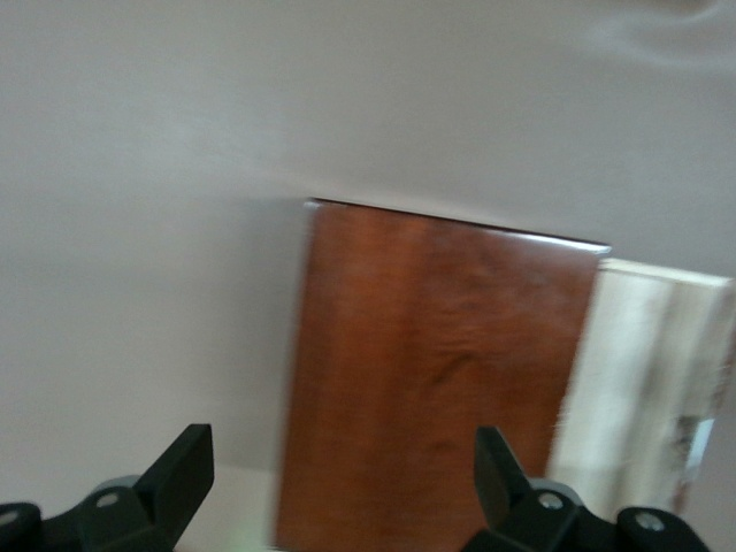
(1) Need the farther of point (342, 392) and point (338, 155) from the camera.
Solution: Point (338, 155).
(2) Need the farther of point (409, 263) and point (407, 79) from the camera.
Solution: Point (407, 79).
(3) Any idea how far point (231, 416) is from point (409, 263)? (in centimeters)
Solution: 40.4 cm.
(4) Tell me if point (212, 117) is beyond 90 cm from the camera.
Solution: No.
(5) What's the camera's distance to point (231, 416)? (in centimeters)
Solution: 63.8 cm.
